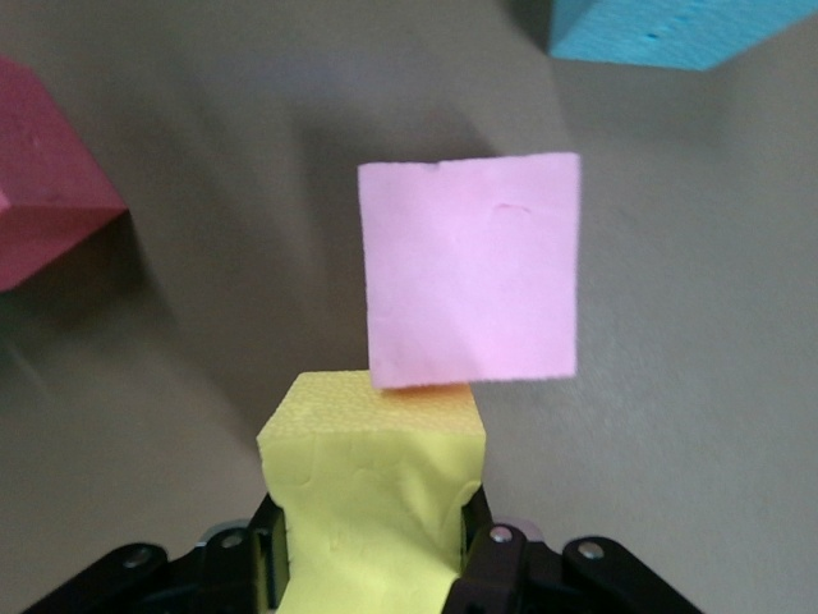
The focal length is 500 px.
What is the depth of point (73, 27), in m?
0.175
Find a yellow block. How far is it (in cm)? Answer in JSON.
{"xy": [373, 472], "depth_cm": 12.3}
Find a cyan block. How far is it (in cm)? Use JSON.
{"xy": [692, 35], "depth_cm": 15.3}
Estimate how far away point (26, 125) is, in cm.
15.8
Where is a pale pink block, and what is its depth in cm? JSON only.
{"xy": [469, 239], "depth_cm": 13.4}
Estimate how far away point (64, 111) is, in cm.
18.1
